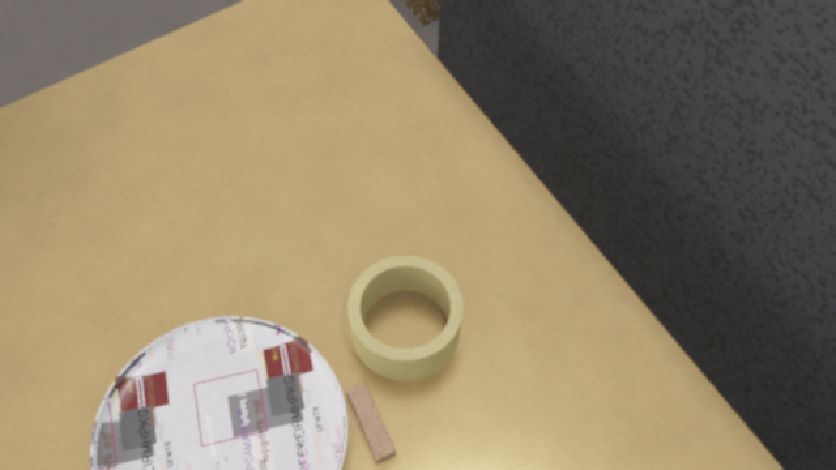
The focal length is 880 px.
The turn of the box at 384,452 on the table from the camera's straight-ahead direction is 26 degrees.
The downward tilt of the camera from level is 61 degrees.
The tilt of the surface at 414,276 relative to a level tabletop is 90 degrees.
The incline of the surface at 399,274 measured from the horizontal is 90 degrees.
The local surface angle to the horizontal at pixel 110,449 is 19 degrees.
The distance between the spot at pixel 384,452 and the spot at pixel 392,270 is 152 millimeters.
